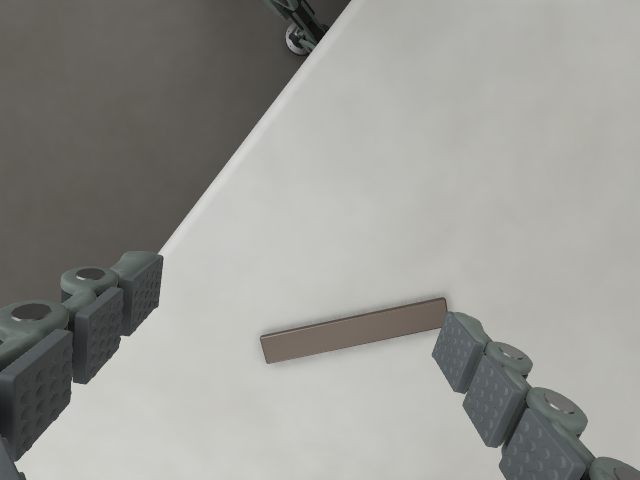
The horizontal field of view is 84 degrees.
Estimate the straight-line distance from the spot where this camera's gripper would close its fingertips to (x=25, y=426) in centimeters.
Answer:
9.2

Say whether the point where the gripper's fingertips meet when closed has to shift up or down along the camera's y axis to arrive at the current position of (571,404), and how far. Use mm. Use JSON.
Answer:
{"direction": "down", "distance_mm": 19}

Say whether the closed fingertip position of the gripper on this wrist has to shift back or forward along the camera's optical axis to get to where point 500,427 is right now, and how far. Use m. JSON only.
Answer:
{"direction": "back", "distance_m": 0.039}

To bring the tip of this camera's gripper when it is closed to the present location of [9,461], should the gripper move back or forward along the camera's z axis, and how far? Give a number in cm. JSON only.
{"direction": "back", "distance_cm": 9.2}

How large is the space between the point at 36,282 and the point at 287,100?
1252 mm

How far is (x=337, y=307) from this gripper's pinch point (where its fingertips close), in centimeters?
27.2

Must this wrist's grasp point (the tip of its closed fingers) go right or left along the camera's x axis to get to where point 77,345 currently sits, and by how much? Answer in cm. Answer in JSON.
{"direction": "left", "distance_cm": 5.8}

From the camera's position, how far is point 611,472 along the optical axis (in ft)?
0.264

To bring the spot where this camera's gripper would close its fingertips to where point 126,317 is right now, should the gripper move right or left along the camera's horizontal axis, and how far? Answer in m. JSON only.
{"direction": "left", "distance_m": 0.059}

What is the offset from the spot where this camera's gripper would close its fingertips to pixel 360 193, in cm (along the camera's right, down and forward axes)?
(5.0, -7.8, 23.9)

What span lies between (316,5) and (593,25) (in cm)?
86.5

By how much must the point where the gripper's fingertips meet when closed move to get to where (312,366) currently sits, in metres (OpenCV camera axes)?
(-0.003, 0.124, 0.281)

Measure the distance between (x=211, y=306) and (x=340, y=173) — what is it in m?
0.210

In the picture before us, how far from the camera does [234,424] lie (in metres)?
0.442

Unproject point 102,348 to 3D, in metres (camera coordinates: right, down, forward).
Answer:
(-0.062, 0.031, 0.102)

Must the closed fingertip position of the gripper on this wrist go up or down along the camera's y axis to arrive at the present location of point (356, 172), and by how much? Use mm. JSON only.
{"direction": "up", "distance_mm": 100}

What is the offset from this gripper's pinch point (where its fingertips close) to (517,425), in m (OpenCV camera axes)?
(0.065, 0.027, -0.041)

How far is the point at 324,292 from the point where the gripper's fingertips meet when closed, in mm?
264

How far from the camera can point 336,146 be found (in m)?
0.376

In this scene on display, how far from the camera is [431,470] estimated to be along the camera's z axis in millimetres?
463
